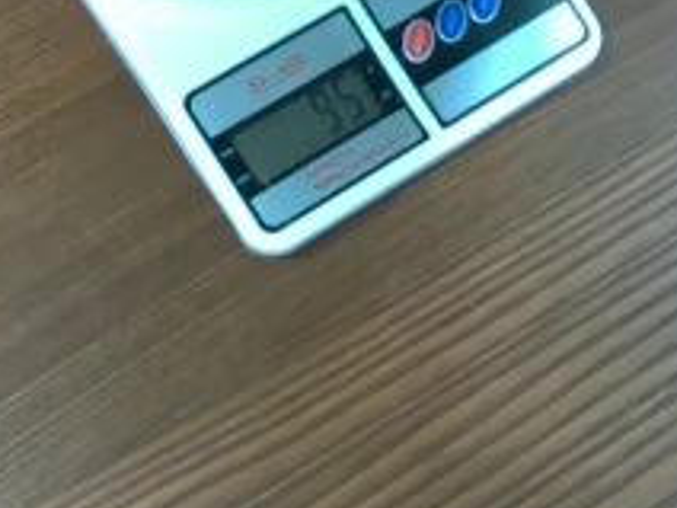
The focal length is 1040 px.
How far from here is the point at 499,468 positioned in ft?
1.146

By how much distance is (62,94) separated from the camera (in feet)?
1.208

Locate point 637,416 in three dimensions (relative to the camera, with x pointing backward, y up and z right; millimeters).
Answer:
(-361, -57, 102)

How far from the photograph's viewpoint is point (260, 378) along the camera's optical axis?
1.140 feet

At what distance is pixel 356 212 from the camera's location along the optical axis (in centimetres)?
36.8

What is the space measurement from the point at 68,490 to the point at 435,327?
0.136 meters

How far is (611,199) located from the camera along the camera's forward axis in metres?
0.383

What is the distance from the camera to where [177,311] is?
351mm

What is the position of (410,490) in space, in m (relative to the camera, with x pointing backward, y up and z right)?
(-0.343, -0.079, 0.023)

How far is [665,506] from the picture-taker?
0.353 metres

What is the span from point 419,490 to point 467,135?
0.123 metres

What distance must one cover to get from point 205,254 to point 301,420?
6.6cm

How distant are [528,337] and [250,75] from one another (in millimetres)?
131

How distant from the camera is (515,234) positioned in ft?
1.228

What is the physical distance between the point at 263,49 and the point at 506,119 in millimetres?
93

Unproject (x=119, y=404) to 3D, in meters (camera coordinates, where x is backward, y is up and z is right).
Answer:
(-0.339, -0.050, -0.073)

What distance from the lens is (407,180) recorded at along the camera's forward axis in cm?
37.4
